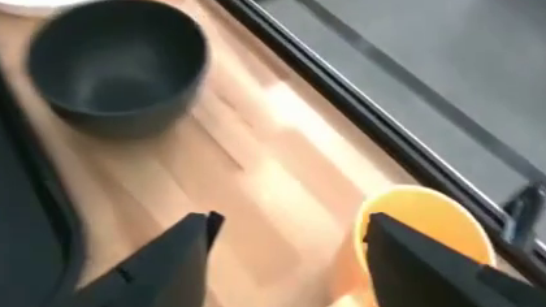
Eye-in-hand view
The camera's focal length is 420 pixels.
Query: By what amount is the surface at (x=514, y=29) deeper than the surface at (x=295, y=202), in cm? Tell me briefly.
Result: Close to 169.9 cm.
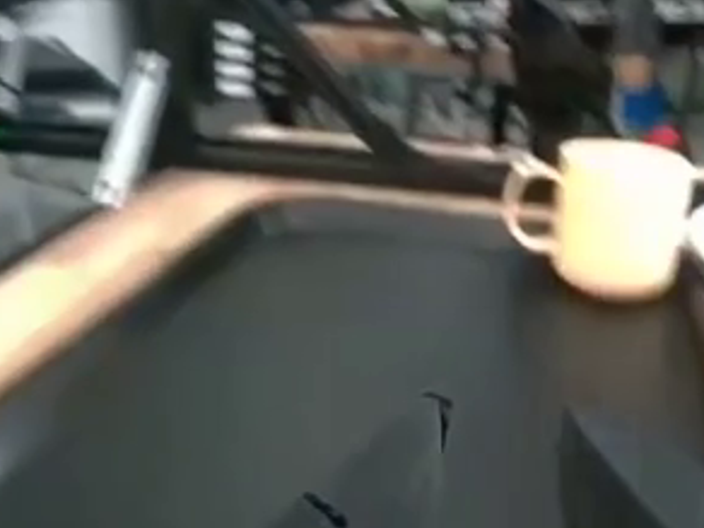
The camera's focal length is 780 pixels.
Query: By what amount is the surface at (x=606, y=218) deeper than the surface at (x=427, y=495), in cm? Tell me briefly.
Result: Close to 42.7 cm.
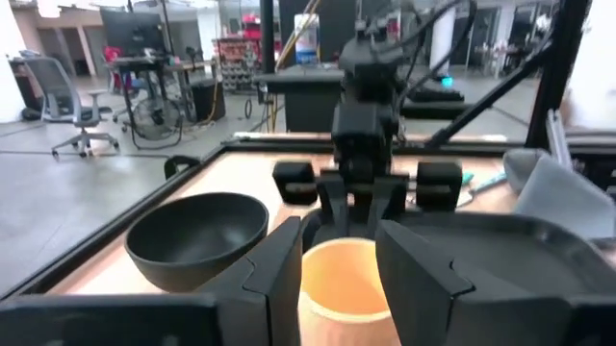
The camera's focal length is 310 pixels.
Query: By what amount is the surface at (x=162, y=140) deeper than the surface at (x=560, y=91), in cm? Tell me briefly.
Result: Close to 292.8 cm.
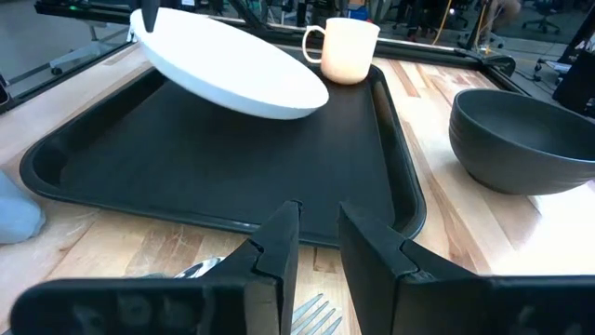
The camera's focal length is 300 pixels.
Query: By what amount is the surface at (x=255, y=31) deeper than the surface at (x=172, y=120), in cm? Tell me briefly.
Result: Close to 29.6 cm.
